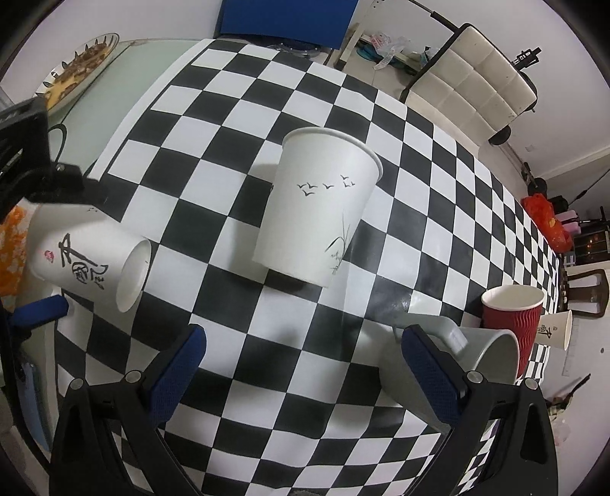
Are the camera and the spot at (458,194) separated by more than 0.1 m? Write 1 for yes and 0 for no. 1
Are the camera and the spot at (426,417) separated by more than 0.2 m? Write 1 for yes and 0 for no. 0
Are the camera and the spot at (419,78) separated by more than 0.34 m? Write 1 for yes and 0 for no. 1
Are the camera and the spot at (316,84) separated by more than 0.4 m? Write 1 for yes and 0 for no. 0
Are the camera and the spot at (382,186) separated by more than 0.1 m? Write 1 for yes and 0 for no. 1
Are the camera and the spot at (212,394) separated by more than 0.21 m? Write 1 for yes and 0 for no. 0
